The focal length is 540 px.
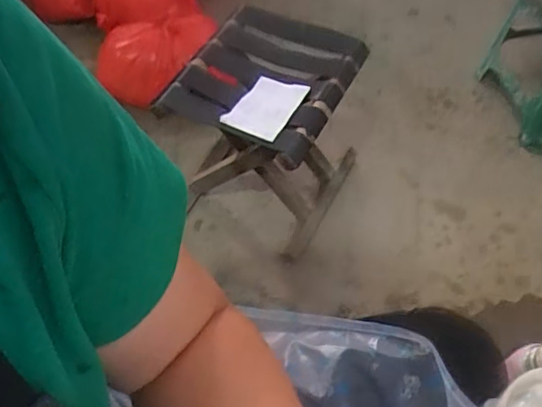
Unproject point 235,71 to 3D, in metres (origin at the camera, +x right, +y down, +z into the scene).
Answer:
(-0.063, -0.231, 0.951)

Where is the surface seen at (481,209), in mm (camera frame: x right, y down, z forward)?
(432, 13, 1103)

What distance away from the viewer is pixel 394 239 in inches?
43.12

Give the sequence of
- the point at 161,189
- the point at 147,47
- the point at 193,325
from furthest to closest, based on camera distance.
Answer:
the point at 147,47 → the point at 193,325 → the point at 161,189

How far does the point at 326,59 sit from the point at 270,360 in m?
0.720

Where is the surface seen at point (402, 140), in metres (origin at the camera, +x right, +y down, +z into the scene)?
(0.309, -0.147, 1.263)

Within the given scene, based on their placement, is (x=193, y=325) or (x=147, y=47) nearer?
(x=193, y=325)

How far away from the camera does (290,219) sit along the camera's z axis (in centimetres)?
104.9

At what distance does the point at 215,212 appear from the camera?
3.637 ft

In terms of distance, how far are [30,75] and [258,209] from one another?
877mm

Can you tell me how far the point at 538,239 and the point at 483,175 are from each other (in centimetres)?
20.1

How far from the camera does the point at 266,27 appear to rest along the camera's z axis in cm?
98.3

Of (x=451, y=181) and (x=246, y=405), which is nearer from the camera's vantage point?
(x=246, y=405)

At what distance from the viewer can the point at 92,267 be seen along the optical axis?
0.225m

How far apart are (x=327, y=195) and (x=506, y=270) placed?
0.365 meters

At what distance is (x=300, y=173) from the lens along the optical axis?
1112 millimetres

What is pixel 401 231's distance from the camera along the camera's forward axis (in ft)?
3.613

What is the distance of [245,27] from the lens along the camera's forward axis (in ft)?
3.362

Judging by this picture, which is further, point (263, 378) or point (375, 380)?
point (375, 380)

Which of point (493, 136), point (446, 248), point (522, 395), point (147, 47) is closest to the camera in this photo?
point (522, 395)

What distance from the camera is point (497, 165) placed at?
46.94 inches

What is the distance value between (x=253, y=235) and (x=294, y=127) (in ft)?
1.057

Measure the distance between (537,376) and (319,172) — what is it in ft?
2.447
